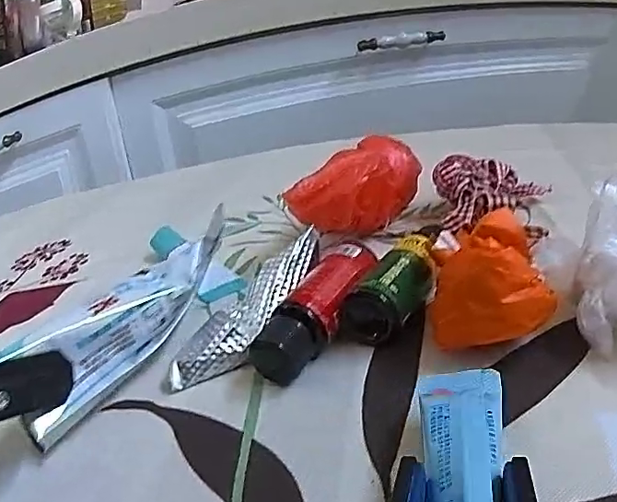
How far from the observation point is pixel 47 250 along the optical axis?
434 millimetres

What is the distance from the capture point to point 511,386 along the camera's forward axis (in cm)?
16.6

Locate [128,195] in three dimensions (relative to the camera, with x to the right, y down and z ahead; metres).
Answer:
(-0.174, -0.055, 0.524)

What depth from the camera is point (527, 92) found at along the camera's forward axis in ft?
2.545

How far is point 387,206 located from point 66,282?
207mm

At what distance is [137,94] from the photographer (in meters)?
0.729

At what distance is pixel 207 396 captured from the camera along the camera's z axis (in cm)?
19.9

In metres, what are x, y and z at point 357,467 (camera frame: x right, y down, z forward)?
(0.012, 0.060, 0.150)

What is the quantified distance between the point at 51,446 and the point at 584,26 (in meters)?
0.848

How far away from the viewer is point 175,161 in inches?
30.37

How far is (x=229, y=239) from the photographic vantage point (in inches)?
13.44

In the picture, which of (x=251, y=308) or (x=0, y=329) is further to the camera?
(x=0, y=329)

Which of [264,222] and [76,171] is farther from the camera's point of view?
[76,171]

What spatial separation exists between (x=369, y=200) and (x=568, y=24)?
25.85 inches

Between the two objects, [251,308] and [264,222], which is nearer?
[251,308]

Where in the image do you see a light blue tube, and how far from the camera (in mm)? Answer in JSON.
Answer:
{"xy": [458, 468], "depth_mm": 109}

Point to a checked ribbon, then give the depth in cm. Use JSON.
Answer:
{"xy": [485, 179], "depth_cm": 29.2}

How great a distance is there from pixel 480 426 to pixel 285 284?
0.389 ft

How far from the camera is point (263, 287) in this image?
8.88 inches
